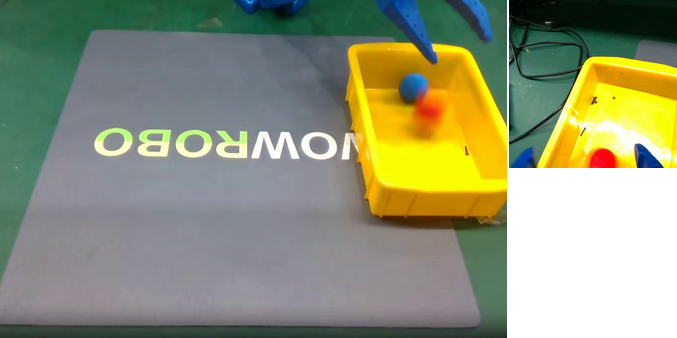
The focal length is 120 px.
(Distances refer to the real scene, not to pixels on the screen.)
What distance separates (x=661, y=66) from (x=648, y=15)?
0.190 meters

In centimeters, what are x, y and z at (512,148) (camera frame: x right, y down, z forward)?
(-14.1, 11.3, 21.5)

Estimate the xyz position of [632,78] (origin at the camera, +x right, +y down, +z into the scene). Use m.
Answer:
(0.061, -0.009, 0.183)

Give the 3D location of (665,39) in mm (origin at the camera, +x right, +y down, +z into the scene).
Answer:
(147, -89, 241)

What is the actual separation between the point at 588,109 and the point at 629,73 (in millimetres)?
91

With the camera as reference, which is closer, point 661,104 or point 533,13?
point 661,104

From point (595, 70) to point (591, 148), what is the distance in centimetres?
12.1

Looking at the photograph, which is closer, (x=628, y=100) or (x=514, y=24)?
(x=628, y=100)

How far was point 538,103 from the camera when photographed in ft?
0.803

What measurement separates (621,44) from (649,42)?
5.8 centimetres

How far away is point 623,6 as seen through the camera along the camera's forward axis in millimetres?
322

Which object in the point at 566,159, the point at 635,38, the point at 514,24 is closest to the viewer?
the point at 566,159

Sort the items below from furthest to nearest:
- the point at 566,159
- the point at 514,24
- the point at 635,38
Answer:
the point at 514,24
the point at 635,38
the point at 566,159

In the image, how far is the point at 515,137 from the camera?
0.221 m

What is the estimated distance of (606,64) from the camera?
0.182 metres

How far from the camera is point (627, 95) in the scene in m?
0.205

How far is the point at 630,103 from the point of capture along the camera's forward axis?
0.649 feet

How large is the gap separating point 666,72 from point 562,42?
24.2cm

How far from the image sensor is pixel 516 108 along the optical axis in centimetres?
25.2

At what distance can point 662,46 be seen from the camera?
23.5 cm

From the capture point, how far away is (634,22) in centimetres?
28.6

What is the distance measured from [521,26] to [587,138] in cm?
39.4
